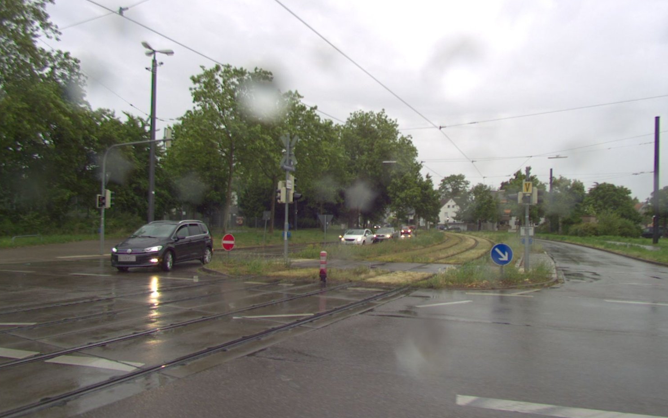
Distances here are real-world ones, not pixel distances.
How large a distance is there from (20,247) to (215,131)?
1373 centimetres

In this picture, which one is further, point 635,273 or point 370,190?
point 370,190

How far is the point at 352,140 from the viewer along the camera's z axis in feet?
186

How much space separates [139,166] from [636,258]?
116 ft

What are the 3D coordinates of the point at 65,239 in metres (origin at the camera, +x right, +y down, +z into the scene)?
(-16.01, 1.74, 27.19)

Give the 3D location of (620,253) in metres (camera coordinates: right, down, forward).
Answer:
(19.03, 2.87, 29.17)

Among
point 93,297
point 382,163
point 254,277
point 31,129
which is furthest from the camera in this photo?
point 382,163

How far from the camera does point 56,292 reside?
1037cm

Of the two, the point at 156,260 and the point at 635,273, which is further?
the point at 635,273

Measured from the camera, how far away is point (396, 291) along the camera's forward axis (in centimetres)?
1105

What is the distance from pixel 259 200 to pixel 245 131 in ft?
84.4

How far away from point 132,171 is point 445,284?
106ft

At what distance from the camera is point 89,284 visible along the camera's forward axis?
11.7 m

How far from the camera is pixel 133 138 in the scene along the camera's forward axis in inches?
1509

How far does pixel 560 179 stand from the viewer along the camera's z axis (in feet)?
50.6

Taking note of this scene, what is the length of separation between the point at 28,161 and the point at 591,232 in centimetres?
6267

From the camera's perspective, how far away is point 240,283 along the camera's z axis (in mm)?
12739

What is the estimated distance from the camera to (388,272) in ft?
49.1

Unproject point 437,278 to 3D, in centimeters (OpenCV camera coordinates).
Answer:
(322, 209, 1375)

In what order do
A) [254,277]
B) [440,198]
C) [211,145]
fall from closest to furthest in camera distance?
[254,277]
[211,145]
[440,198]

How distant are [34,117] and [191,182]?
907 inches

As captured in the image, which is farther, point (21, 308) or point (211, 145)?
point (211, 145)

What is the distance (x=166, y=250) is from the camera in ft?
49.4
